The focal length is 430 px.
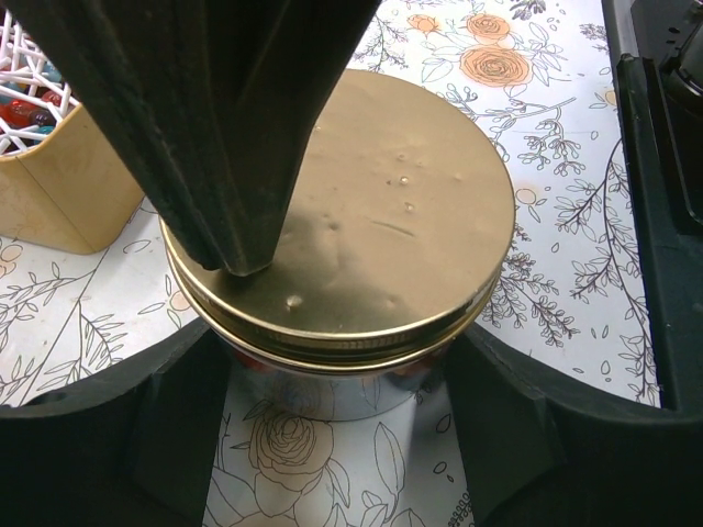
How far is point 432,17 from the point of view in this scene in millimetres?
265

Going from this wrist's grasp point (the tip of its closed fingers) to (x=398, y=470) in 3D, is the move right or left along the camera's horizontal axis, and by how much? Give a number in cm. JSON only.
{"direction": "right", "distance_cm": 1.8}

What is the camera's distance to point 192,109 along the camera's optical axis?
0.048m

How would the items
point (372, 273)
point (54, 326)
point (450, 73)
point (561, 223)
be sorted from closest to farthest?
point (372, 273)
point (54, 326)
point (561, 223)
point (450, 73)

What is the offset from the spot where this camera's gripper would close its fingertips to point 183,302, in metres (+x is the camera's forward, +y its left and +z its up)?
(0.009, 0.057, 0.005)

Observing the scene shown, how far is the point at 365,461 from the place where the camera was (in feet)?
0.429

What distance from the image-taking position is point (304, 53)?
65 millimetres

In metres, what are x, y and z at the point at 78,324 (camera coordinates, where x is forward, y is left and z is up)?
(0.153, 0.095, -0.020)

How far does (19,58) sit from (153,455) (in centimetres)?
21.7

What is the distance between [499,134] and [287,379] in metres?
0.166

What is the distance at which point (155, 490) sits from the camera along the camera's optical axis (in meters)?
0.085

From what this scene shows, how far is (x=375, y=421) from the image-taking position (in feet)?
0.449

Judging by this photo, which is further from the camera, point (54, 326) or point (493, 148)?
point (54, 326)

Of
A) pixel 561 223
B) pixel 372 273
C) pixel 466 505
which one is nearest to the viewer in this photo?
pixel 372 273

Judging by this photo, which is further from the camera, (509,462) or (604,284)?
(604,284)

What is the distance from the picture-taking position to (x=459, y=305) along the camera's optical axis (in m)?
0.083

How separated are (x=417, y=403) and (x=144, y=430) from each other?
8.7 cm

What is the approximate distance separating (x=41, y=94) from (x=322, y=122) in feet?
0.562

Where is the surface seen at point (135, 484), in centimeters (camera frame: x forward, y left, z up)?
(7.6, 3.7, -3.9)

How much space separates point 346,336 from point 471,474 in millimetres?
65

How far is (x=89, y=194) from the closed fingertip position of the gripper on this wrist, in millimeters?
101

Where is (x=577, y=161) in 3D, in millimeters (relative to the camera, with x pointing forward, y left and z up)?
(199, -109, 49)

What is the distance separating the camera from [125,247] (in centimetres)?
17.1

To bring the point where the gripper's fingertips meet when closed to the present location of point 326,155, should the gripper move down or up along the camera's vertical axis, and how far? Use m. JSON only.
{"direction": "up", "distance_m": 0.044}

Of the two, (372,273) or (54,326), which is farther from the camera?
(54,326)

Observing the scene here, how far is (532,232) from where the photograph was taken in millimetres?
178

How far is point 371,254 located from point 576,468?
0.050 meters
